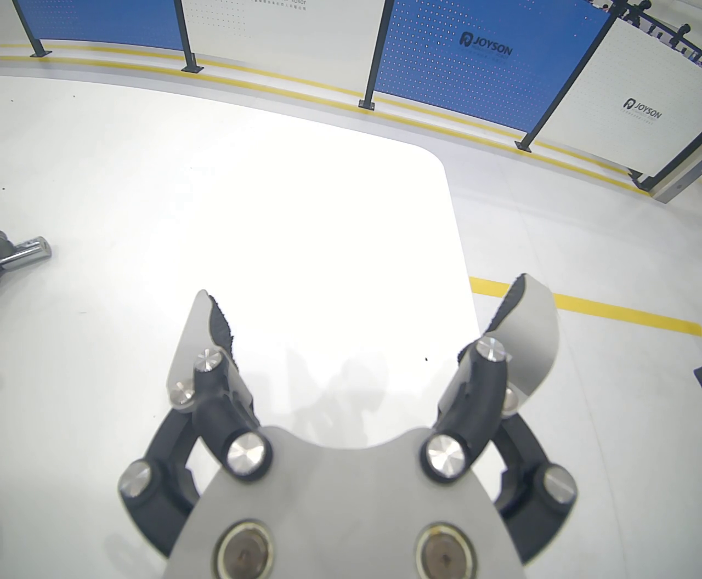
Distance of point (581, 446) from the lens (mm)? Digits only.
952
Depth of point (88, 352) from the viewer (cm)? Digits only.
18.2
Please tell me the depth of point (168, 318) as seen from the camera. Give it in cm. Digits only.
20.7
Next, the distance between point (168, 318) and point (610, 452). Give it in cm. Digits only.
155.8
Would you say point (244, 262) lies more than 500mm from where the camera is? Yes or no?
no
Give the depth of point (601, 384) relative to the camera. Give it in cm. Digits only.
111.8
